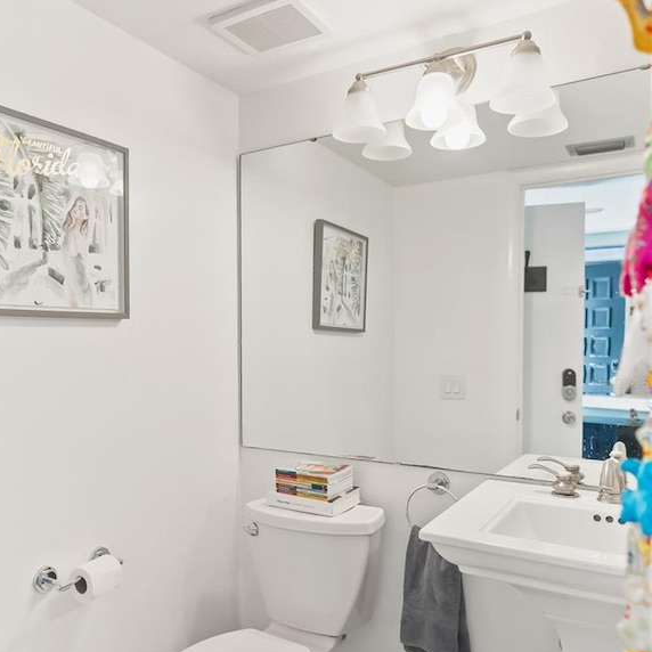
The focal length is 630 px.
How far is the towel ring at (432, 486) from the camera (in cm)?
196.1
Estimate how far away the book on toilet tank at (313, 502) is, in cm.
202.7
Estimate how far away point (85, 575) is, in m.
1.657
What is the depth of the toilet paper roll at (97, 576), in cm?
168.1
